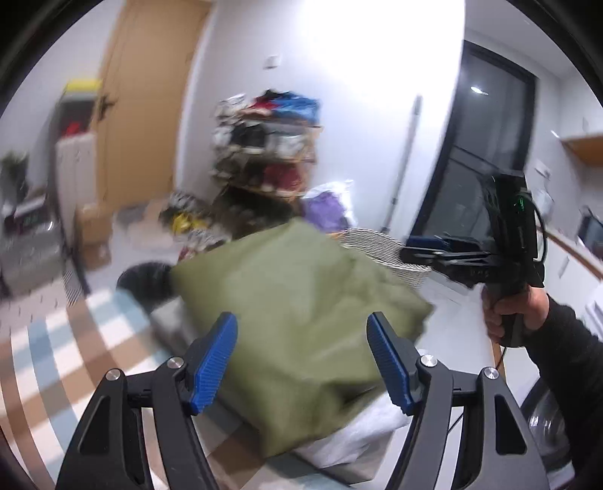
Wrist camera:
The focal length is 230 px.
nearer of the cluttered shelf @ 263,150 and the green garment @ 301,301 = green garment
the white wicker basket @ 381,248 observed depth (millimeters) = 1116
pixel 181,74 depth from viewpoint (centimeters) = 137.8
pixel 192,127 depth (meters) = 1.867
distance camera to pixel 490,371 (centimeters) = 6.1
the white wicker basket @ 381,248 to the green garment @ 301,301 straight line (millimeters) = 973
